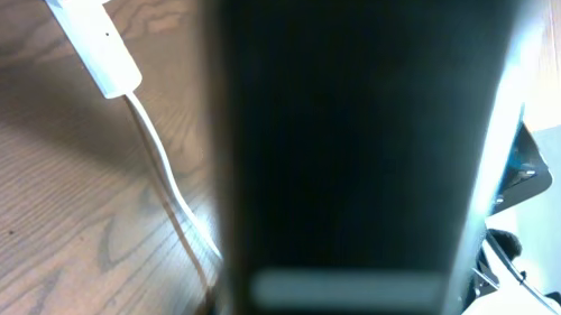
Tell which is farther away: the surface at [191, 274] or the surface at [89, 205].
surface at [191, 274]
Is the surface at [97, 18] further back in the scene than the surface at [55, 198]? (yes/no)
Yes.
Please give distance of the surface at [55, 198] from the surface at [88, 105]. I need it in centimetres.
12.4
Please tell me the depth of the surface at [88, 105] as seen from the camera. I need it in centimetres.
45.0
